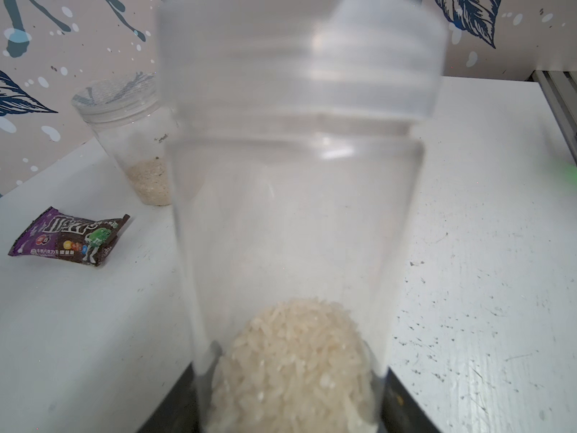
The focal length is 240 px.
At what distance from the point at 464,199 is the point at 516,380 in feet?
0.543

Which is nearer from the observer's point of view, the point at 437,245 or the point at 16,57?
the point at 437,245

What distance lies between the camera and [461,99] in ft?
1.344

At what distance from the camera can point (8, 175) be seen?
38.0cm

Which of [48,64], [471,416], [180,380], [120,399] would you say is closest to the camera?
[180,380]

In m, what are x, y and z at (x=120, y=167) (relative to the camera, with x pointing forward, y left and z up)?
(0.272, 0.190, 0.052)

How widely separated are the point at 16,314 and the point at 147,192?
0.157 meters

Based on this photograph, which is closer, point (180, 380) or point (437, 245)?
point (180, 380)

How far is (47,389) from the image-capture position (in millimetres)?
188

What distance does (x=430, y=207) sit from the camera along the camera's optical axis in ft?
0.885

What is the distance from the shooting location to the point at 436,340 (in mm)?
188

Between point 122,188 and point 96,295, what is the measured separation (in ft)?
0.509

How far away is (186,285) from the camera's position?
0.239 metres

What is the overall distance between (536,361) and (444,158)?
222 millimetres

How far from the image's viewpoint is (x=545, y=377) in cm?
16.9

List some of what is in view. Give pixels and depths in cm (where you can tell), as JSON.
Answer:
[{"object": "slim jar", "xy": [293, 224]}, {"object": "purple candy packet", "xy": [69, 240], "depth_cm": 25.7}]

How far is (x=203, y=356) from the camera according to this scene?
20.0 centimetres

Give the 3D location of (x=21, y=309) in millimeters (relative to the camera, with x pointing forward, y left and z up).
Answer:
(233, 258, -84)
